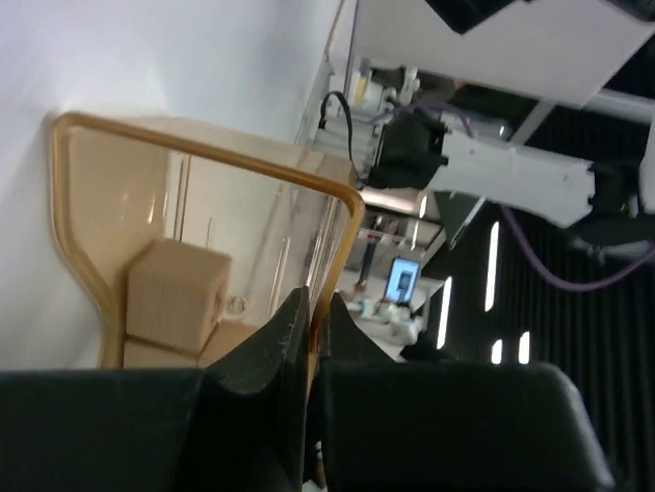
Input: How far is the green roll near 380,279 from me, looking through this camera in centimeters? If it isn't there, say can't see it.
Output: can't see it
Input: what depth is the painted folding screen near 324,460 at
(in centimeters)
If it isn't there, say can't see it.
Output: can't see it
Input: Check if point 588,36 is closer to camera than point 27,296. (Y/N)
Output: N
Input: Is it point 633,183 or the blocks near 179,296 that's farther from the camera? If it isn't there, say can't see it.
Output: point 633,183
